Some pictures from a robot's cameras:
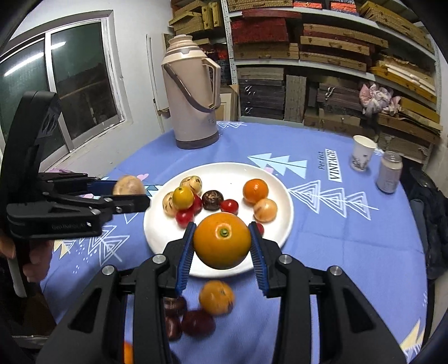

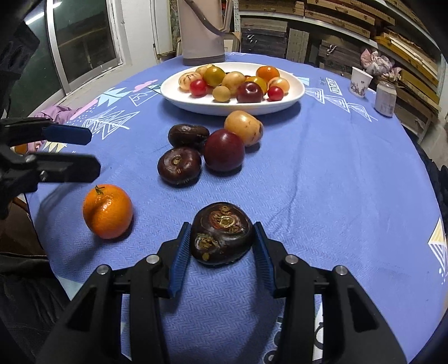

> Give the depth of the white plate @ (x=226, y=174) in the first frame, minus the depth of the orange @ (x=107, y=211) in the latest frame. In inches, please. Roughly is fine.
11 in
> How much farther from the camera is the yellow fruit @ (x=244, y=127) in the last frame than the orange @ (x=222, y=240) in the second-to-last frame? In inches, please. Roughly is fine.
3 in
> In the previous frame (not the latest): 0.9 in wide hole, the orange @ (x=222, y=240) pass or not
No
